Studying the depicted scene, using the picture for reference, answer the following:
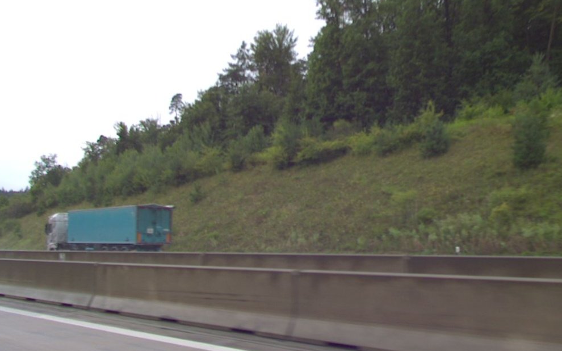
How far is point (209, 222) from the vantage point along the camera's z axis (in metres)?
51.5

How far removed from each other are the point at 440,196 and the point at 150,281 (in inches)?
1116

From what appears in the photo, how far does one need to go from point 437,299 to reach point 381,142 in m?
43.4

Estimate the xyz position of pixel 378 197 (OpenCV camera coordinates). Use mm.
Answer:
(6953, 1580, 40118)

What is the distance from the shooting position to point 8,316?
11.7 m

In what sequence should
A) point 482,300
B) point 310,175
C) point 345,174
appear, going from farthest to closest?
point 310,175 > point 345,174 > point 482,300

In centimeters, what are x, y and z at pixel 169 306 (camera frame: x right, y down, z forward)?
(-209, 238, 1048)

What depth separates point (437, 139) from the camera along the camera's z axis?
41.7m

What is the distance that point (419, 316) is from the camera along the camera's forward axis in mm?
6868

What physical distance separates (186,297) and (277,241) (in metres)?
31.4

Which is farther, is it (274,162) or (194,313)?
(274,162)

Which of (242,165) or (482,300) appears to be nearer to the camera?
(482,300)

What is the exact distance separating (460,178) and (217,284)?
30.6 meters

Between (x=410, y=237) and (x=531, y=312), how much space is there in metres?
27.9

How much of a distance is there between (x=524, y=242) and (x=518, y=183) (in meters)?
5.80

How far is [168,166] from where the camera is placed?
67378 mm

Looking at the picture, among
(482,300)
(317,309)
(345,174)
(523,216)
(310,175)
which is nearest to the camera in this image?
(482,300)

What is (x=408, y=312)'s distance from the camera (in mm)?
7029

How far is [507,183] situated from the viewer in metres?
33.9

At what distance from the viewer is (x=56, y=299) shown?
533 inches

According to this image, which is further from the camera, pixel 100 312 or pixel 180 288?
pixel 100 312

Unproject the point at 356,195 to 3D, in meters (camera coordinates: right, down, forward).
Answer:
(5.66, 1.45, 42.32)

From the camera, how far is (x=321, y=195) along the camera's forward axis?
45091mm
